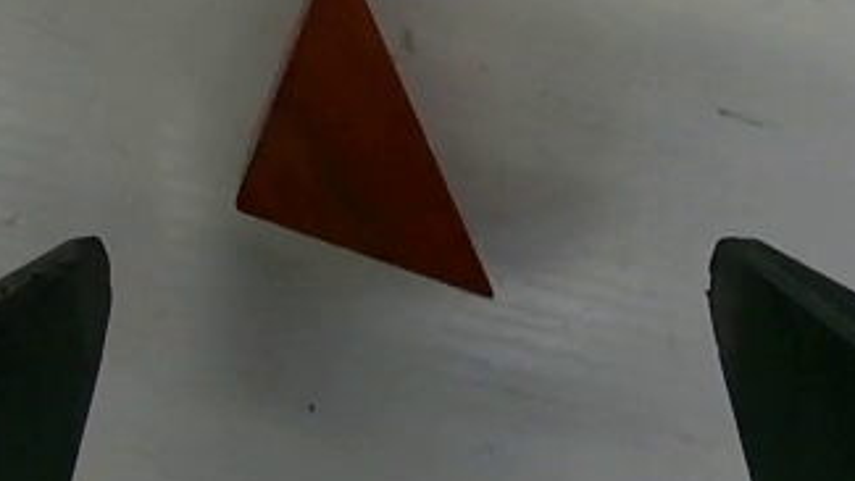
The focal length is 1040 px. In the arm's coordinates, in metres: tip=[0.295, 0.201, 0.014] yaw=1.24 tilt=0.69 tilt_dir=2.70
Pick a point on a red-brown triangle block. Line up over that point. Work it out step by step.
Red-brown triangle block: pixel (353, 137)
Going straight down, the gripper lands at: (413, 225)
Offset right in the image ≈ -0.009 m
Offset up in the image ≈ 0.014 m
Image right, in the arm's axes = (cos(yaw), sin(yaw)) = (cos(1.24), sin(1.24)) = (0.325, 0.946)
Image up, in the arm's axes = (-sin(yaw), cos(yaw)) = (-0.946, 0.325)
Move = offset right × image right + offset up × image up = -0.009 × (0.325, 0.946) + 0.014 × (-0.946, 0.325) = (-0.016, -0.004) m
Target = tip + move = (0.295, 0.201) + (-0.016, -0.004) = (0.279, 0.197) m
Distance to move = √((-0.016)² + (-0.004)²) = 0.016 m
Lined up already (within 0.02 m)? 0.016 < 0.02, so yes
